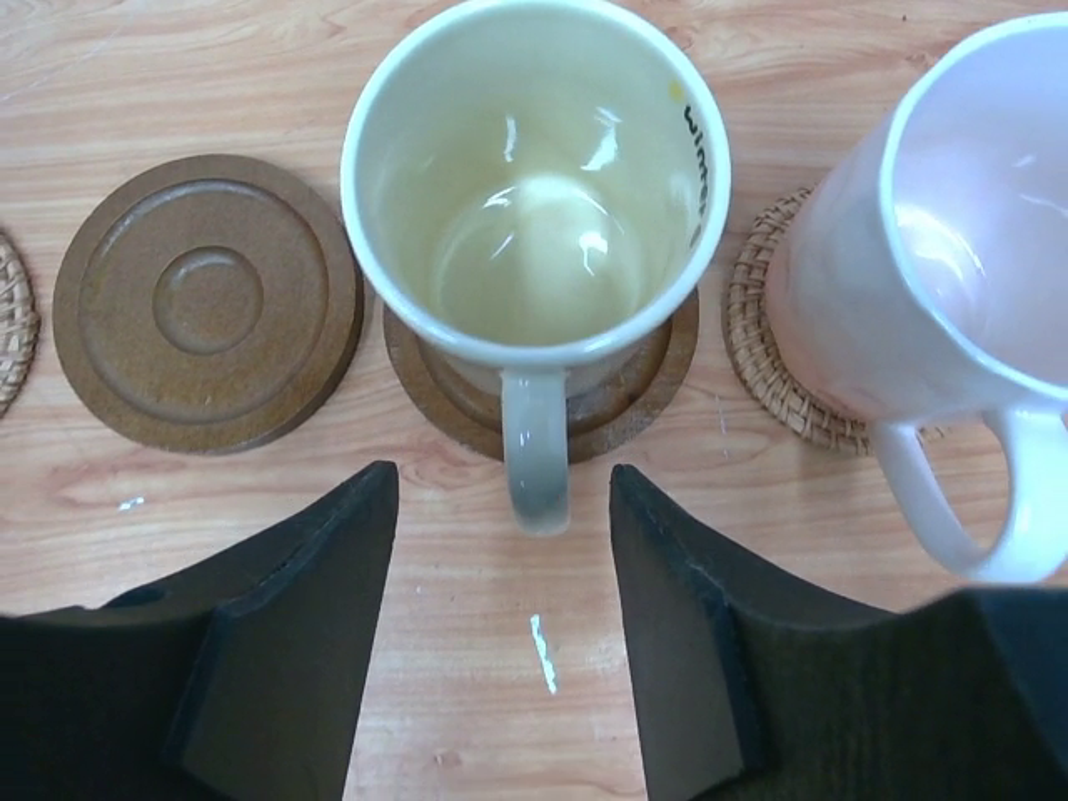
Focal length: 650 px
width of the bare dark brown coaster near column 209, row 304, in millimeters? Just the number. 112
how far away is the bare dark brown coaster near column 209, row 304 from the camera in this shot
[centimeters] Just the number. 23.2
